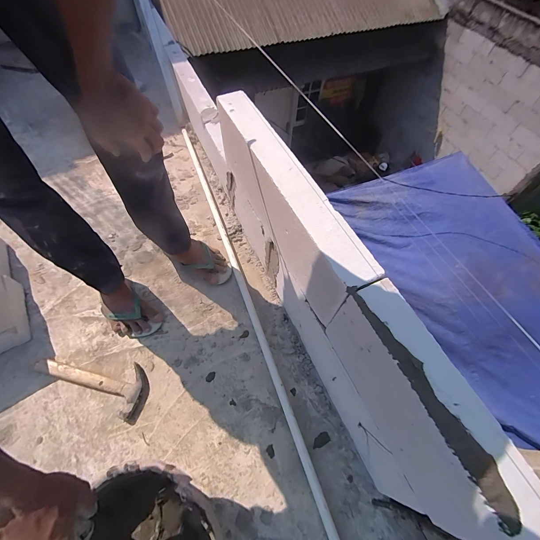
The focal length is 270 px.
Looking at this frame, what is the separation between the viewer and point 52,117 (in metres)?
1.20

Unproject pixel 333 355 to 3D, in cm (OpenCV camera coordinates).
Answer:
(13.6, 18.3, 58.4)

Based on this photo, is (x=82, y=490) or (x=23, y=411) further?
(x=23, y=411)

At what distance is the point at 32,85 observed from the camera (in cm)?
120.6

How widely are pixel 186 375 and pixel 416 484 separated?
0.56 metres

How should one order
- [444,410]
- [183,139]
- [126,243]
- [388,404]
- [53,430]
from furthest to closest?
1. [183,139]
2. [126,243]
3. [53,430]
4. [388,404]
5. [444,410]

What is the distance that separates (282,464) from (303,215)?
590mm

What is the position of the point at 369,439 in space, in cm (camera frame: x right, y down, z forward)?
(20.1, 34.1, 55.2)

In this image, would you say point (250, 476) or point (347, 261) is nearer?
point (347, 261)

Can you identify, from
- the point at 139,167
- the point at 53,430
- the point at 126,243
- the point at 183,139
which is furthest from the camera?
the point at 183,139

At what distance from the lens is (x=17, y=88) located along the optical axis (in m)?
1.15

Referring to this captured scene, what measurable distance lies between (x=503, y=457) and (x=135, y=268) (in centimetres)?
95.0

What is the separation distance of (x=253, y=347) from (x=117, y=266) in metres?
0.46

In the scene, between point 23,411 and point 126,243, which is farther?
point 126,243

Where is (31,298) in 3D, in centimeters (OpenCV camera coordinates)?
(-72.6, 8.7, 82.4)

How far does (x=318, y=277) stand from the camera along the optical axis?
0.51 metres

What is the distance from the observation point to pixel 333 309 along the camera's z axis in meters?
0.49

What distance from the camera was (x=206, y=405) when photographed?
28.11 inches

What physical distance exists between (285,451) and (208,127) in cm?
102.5

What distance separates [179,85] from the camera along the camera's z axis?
1.19 m

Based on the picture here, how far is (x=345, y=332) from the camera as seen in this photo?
0.48 m

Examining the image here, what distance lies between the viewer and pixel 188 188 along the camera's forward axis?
108.5 centimetres

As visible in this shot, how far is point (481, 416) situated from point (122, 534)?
564 mm
